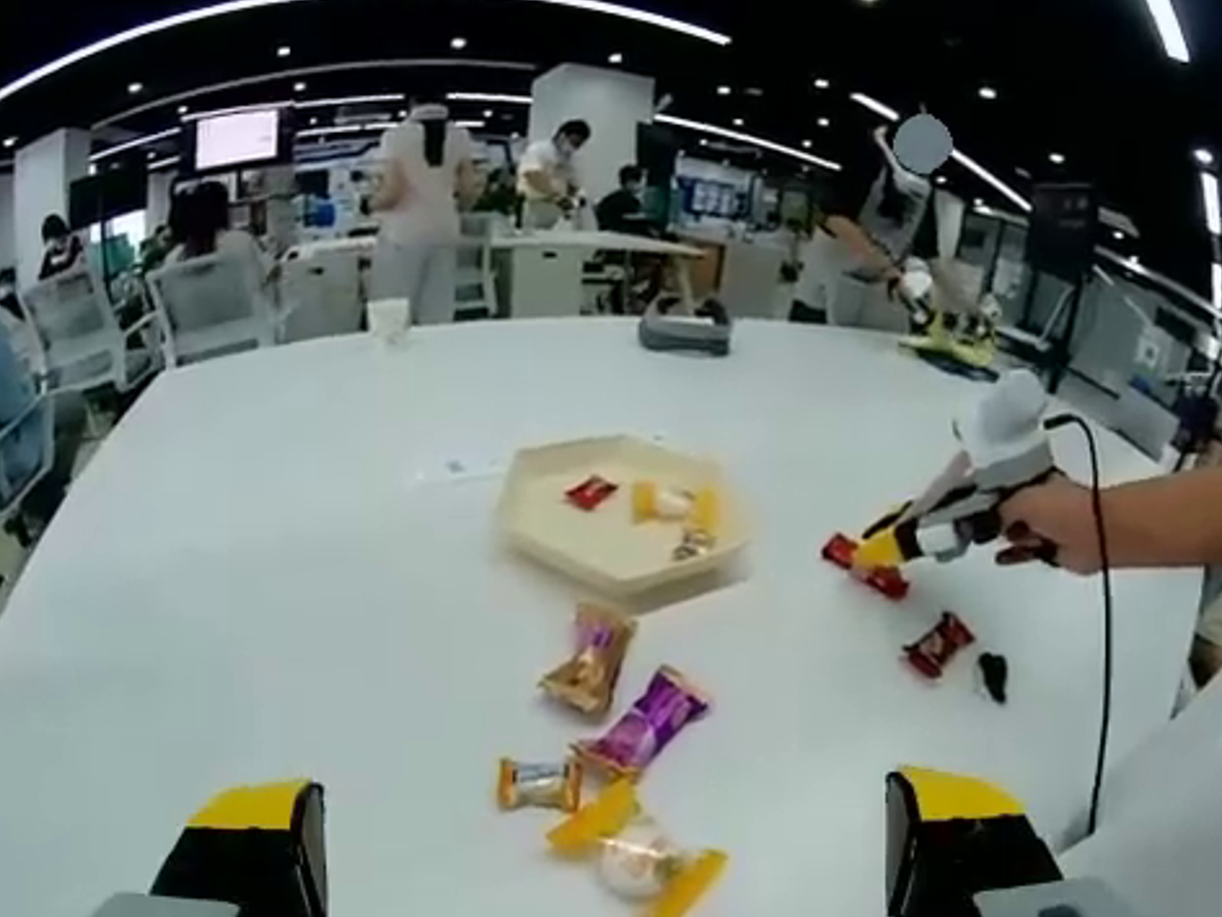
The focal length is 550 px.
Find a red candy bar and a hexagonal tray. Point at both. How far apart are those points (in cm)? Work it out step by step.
Red candy bar: pixel (951, 635), depth ≈ 37.2 cm
Hexagonal tray: pixel (622, 558), depth ≈ 43.2 cm
Gap across the image ≈ 27.5 cm
Depth gap = 43.2 - 37.2 = 6.0 cm
Distance = √(gap across the image² + depth gap²) = √(27.5² + 6.0²) = 28.1 cm
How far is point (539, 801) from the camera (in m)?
0.256
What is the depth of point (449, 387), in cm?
78.3
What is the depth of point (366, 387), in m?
0.764
